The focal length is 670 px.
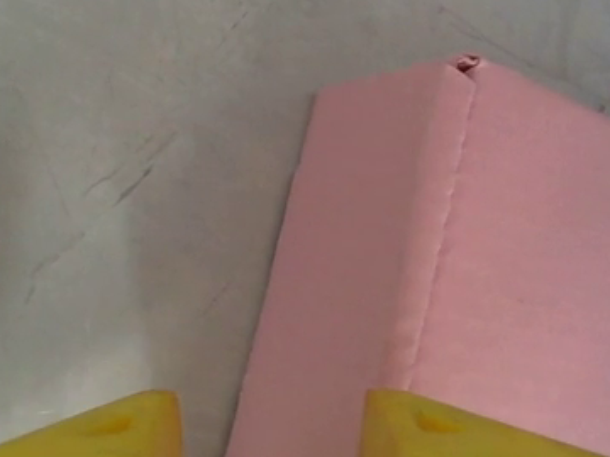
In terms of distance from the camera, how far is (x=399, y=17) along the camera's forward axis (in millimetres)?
144

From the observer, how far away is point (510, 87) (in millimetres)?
107

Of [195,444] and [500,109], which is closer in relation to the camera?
[500,109]

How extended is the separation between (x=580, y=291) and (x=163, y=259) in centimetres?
7.4

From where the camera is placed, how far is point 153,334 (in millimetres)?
124

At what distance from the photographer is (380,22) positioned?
0.142 meters

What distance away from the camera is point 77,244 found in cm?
11.5

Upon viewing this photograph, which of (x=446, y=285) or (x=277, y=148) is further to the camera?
(x=277, y=148)

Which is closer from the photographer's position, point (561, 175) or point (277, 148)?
point (561, 175)

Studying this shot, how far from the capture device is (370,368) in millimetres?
101

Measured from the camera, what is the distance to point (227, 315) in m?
0.131

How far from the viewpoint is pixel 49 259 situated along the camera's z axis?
114mm

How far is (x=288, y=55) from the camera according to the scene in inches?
5.20

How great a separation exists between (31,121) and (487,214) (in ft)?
0.251

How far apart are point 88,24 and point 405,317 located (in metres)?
0.073

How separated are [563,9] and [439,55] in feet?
0.139

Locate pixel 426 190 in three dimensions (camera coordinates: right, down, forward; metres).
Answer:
(0.018, -0.006, 0.102)

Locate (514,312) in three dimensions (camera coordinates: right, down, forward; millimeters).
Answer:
(33, 13, 109)

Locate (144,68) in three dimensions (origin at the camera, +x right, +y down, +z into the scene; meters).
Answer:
(-0.029, -0.029, 0.118)

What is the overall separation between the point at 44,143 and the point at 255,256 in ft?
0.149

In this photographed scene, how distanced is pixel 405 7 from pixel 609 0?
6.8 cm
